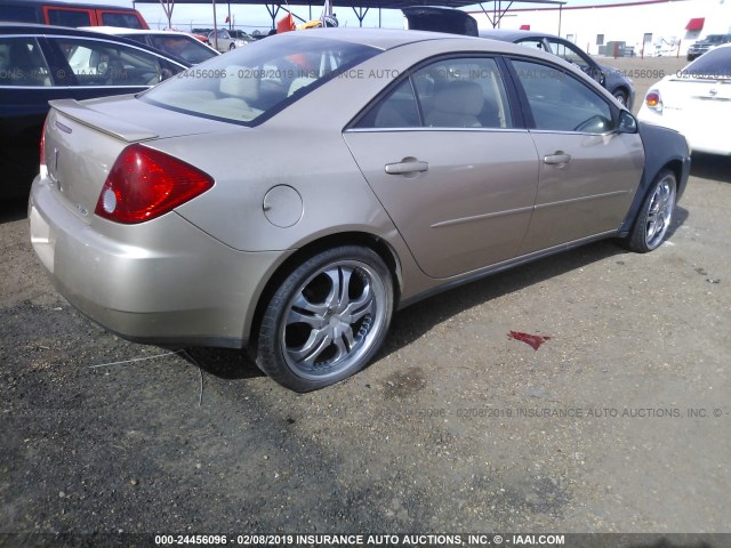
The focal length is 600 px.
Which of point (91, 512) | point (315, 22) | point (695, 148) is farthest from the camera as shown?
point (315, 22)

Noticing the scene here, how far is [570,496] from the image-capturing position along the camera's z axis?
7.34 feet

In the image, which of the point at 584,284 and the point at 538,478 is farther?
the point at 584,284

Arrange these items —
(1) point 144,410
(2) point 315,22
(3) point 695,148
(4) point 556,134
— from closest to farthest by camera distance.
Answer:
1. (1) point 144,410
2. (4) point 556,134
3. (3) point 695,148
4. (2) point 315,22

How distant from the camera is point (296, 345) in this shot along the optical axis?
9.34 ft

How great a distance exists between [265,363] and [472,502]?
3.35ft

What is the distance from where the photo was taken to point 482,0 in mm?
27469

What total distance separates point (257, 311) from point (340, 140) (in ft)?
2.68

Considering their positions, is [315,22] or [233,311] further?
[315,22]

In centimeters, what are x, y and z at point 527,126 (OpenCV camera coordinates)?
(93, -85, 345)

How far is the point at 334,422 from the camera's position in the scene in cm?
259

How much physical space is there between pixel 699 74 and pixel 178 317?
23.8 feet

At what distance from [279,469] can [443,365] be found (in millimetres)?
1088

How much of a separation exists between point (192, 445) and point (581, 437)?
5.32ft

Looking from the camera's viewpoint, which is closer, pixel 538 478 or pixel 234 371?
pixel 538 478

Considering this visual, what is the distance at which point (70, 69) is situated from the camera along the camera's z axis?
5082 mm

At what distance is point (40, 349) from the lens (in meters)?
3.03

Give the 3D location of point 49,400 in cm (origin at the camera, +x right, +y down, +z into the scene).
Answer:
(-139, 56, 265)

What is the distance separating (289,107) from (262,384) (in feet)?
4.18

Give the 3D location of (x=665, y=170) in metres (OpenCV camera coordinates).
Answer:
(2.31, -0.80, 4.62)

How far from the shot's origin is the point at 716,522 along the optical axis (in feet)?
7.02

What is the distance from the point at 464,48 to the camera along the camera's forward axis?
323cm

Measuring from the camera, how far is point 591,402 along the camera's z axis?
9.17 ft
